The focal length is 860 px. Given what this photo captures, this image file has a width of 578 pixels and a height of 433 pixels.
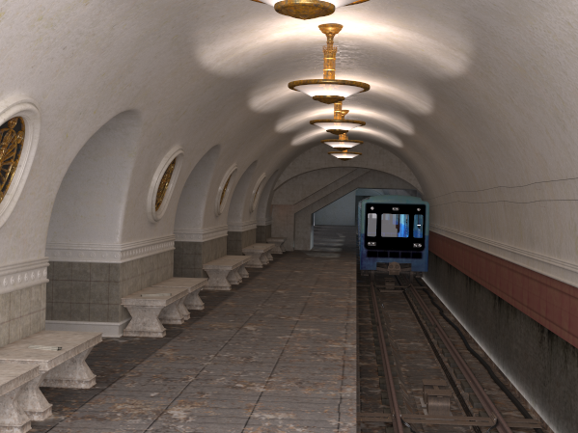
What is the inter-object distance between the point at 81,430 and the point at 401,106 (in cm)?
1132

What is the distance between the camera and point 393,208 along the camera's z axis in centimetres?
2708

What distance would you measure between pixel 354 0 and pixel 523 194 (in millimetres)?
7126

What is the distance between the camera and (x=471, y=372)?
13553 mm

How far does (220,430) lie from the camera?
6.91 meters

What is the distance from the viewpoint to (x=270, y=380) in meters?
8.85

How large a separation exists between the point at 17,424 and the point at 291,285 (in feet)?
40.0

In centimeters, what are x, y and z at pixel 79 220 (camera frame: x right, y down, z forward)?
(-276, 5, 1137)

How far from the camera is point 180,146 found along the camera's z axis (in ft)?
42.9

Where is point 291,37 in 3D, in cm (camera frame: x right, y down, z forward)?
(4, -230, 1091)

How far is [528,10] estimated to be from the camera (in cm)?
689

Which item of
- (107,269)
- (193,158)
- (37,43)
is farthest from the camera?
(193,158)

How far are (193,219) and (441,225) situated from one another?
9820 mm

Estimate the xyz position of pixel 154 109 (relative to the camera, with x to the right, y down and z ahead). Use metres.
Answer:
(-1.64, -1.32, 10.52)

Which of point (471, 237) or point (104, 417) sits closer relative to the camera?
point (104, 417)

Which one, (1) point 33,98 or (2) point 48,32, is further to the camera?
(1) point 33,98

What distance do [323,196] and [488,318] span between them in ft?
50.3

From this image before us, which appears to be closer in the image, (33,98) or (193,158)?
(33,98)

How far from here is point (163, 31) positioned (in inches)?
330

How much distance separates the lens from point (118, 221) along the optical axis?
11.3 meters

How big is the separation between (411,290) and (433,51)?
17464 mm

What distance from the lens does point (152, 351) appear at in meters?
10.4

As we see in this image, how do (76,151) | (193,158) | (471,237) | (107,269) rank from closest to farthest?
(76,151) < (107,269) < (193,158) < (471,237)
